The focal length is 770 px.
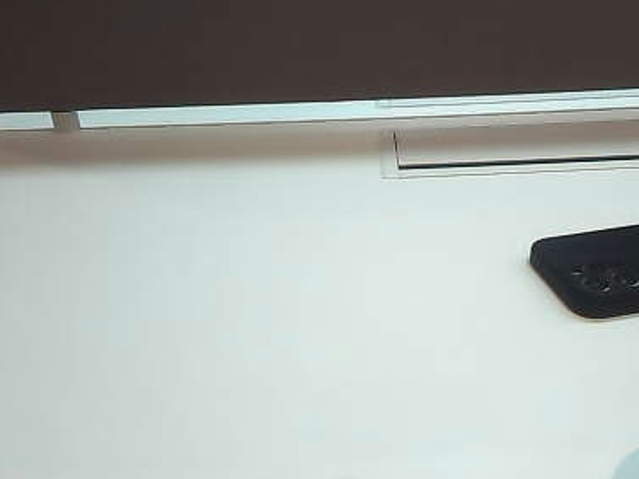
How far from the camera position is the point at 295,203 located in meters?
0.583

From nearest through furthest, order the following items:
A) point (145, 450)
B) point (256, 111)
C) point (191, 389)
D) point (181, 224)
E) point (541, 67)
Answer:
point (145, 450) → point (191, 389) → point (181, 224) → point (541, 67) → point (256, 111)

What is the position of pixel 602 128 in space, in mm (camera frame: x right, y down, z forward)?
(257, -101, 689)

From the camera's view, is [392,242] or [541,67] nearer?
[392,242]

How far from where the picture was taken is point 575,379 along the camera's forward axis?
369mm

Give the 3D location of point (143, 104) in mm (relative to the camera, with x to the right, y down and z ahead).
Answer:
(-161, -125, 744)

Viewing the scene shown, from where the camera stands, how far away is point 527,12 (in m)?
0.678

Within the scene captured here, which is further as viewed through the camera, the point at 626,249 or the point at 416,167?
the point at 416,167

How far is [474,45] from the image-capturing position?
2.283ft

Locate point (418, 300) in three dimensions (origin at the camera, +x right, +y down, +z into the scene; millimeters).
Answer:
(57, 36, 446)

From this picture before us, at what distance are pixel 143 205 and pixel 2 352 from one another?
0.625ft

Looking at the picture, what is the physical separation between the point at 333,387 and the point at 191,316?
11.0 cm

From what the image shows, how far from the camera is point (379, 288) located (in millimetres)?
462

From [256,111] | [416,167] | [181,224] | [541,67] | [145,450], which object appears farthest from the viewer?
[256,111]

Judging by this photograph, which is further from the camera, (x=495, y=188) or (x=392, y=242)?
(x=495, y=188)

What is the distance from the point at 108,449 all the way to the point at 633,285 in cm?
28.7

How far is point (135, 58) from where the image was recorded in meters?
0.722

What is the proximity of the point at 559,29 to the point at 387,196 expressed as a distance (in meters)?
0.247

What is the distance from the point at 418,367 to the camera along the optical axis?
0.389 metres

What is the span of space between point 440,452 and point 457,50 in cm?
46.0

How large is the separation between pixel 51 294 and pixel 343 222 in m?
0.194

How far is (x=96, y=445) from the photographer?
35.7cm

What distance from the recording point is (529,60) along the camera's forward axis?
0.701 meters
